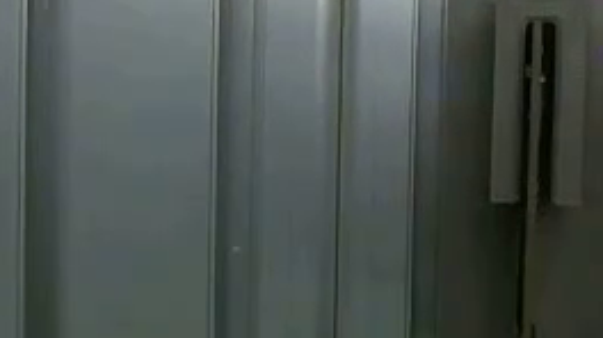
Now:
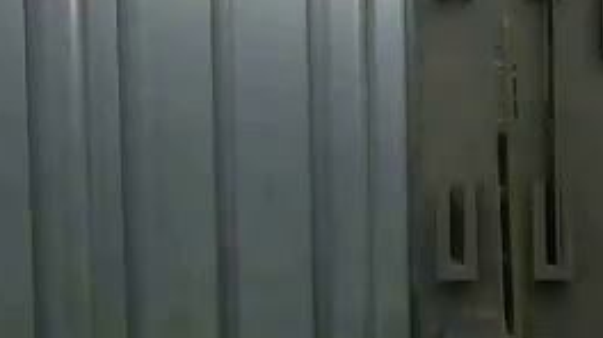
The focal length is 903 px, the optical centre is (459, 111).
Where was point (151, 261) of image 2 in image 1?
out of view
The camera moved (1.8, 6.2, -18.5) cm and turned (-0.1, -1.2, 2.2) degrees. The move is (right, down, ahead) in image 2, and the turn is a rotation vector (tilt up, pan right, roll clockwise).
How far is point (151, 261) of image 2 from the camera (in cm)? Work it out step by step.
Match in image 1: out of view, so can't triangulate
Depth by eye ≈ 36.7 cm
